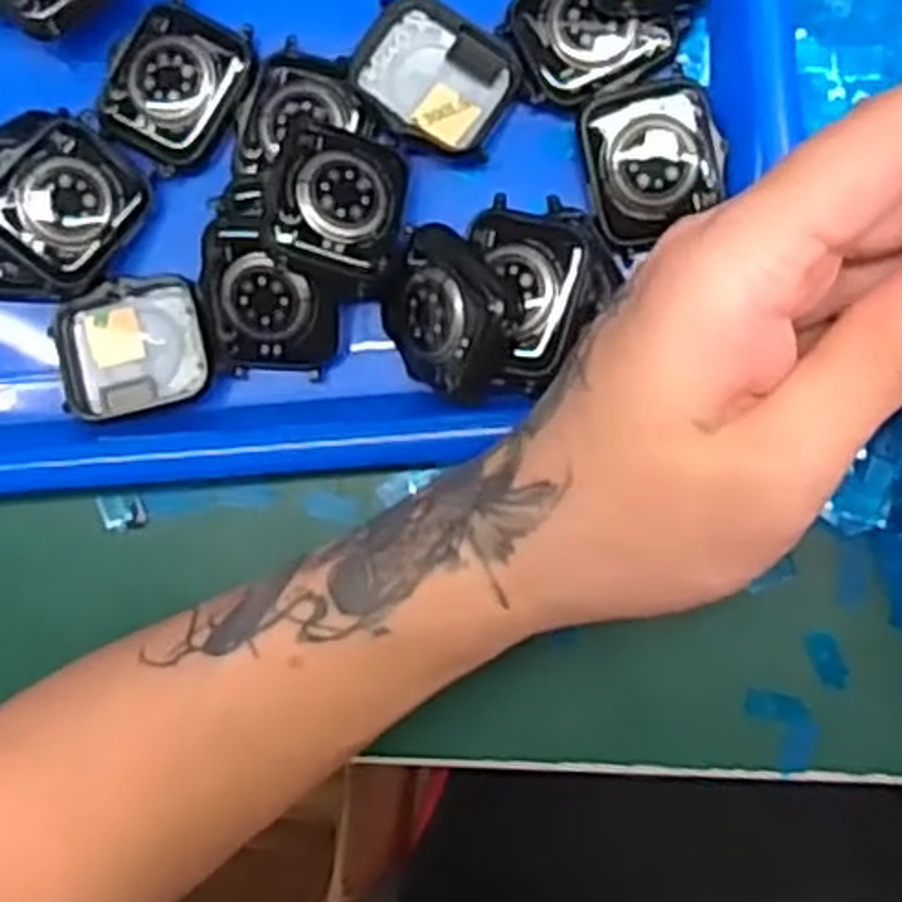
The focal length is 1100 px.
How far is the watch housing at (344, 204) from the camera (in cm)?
30.1
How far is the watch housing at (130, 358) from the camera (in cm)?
31.9
